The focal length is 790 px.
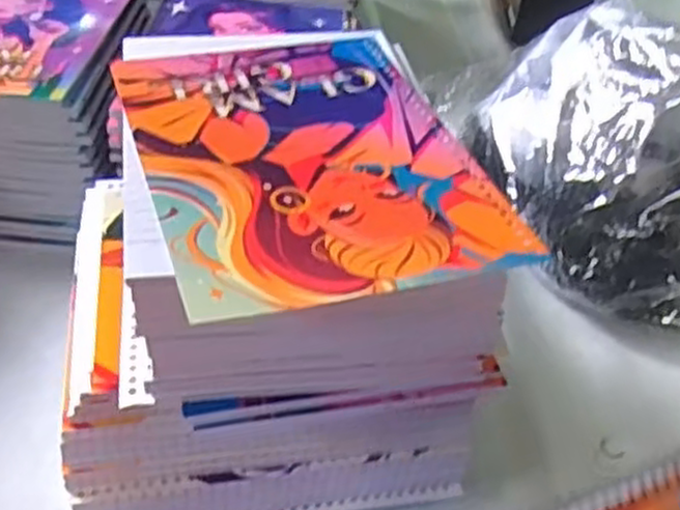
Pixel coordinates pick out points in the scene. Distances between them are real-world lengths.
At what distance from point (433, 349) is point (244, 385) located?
0.268 feet

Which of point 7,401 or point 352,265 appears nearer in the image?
point 352,265

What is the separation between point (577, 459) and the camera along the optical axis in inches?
18.71

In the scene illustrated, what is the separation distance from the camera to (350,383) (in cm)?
34.0

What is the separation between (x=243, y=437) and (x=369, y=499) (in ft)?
0.27

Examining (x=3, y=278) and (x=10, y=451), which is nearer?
(x=10, y=451)

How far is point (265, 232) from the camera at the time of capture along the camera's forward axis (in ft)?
1.02

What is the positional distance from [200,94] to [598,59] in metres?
0.29

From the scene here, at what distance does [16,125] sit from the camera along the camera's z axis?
52.0cm

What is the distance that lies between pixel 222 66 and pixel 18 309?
0.24 m

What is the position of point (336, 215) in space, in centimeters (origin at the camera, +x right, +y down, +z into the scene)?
(-0.2, -1.6, 32.3)

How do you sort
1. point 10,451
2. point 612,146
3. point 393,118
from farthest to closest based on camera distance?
point 612,146, point 10,451, point 393,118

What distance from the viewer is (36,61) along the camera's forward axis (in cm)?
54.8

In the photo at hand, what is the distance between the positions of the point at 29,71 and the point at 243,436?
0.32 metres

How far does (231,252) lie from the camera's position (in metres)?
0.30

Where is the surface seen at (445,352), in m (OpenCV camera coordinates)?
(0.045, 0.042, 0.339)

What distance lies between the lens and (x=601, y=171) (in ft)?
1.67

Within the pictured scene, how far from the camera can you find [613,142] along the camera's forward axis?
20.07 inches

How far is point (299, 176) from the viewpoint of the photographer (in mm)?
341

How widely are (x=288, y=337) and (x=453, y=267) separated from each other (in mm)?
71

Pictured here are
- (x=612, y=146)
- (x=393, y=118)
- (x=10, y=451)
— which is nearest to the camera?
(x=393, y=118)

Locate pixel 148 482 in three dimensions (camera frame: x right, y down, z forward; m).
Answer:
(-0.091, 0.108, 0.370)

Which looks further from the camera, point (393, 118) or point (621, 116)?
point (621, 116)
